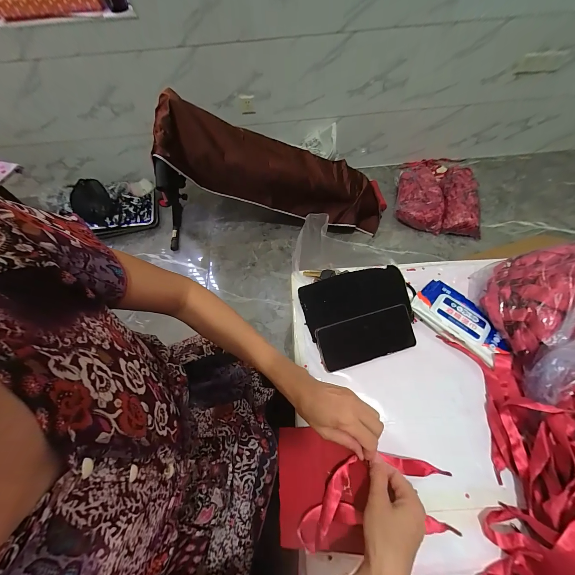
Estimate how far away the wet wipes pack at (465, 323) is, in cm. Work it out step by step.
Opposite edges: (422, 289), (507, 353)
True size ≈ 19.4 cm
Size in pixels = √((507 - 422)² + (353 - 289)²) = 106 px
Focal length ≈ 260 px
Distance = focal length · true size / size in pixels = 260 · 19.4 / 106 = 47.6 cm
